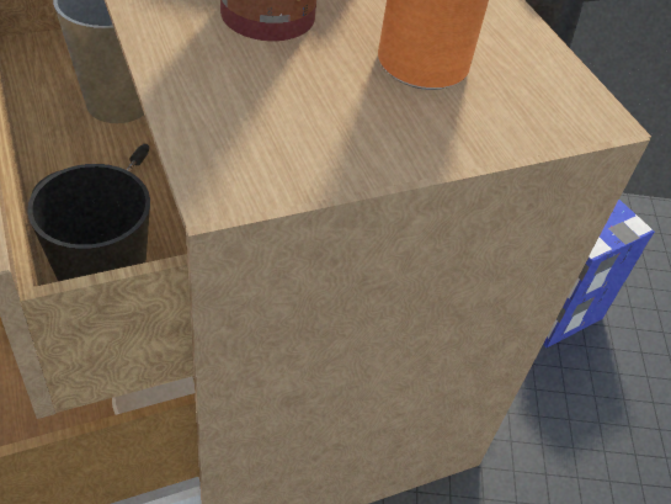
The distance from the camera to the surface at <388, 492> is 849 mm.
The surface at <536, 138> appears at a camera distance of 519 mm.
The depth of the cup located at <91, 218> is 572 mm.
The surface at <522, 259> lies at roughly 586 mm from the camera.
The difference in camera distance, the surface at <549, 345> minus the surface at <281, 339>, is 466 mm.
